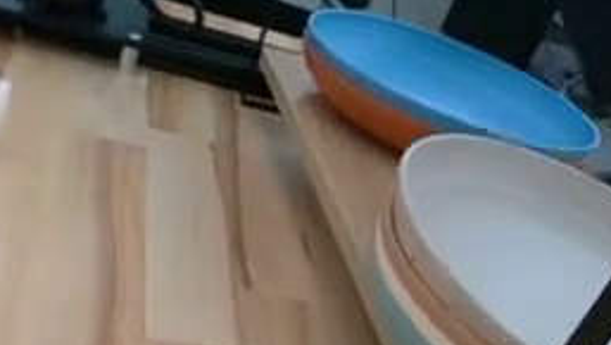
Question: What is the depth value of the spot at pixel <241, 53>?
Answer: roughly 0.621 m

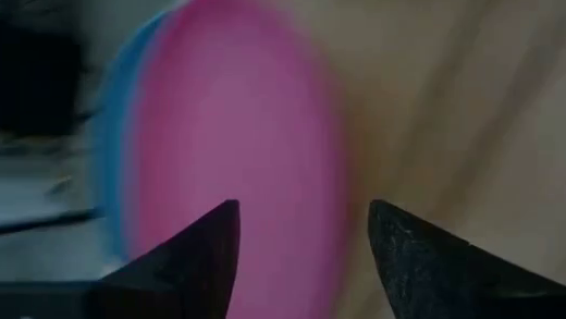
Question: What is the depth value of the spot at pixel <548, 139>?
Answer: roughly 0.177 m

